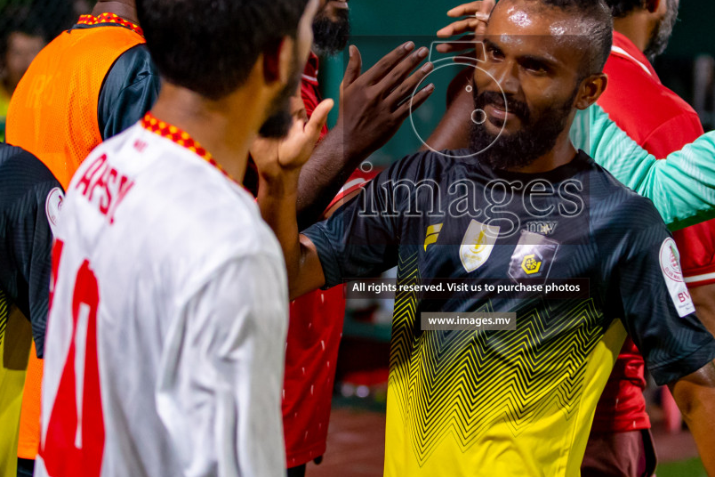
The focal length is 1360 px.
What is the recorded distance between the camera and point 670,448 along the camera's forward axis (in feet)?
25.9

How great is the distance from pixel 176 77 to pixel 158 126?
0.25 feet

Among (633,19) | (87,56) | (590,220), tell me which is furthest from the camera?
(633,19)

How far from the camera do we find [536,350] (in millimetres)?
2681

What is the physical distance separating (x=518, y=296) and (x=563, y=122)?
0.39 m

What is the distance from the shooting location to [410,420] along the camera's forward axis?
274 centimetres

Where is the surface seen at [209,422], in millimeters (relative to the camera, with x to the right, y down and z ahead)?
(-190, 237, 1793)

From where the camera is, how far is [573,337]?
269 cm

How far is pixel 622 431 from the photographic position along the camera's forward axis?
10.8 feet

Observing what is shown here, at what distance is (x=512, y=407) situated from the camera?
8.72 ft

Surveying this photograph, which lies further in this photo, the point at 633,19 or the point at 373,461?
the point at 373,461

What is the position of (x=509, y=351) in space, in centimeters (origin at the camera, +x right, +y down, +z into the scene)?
(30, 22, 269)

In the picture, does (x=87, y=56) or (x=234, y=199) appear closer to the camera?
(x=234, y=199)

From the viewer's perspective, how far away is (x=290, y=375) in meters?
3.41

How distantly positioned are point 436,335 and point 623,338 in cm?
39

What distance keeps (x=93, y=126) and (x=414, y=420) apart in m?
1.04

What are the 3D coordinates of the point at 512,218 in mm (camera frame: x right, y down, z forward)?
(316, -40, 2752)

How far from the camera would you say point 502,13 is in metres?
2.86

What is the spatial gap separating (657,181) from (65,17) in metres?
6.48

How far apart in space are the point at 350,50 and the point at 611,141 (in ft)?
2.41

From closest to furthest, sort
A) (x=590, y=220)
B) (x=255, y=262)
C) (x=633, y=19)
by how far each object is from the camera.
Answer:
(x=255, y=262) → (x=590, y=220) → (x=633, y=19)

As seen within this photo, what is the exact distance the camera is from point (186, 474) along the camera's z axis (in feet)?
6.01
